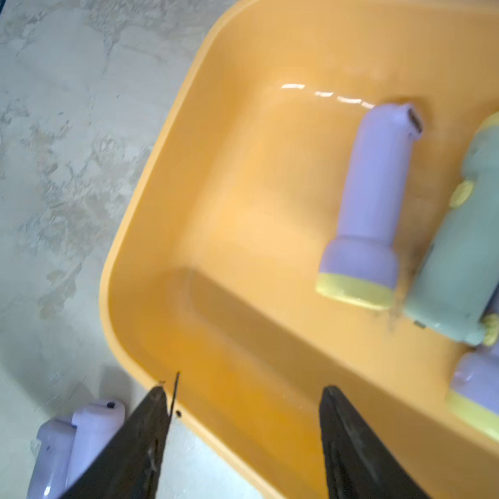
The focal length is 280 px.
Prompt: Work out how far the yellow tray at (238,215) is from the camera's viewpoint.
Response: Approximately 242 millimeters

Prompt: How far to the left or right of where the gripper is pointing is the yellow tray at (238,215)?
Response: Left by 6 millimeters

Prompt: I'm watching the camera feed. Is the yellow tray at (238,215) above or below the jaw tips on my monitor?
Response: Above

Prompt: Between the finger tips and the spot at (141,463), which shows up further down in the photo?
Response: The spot at (141,463)

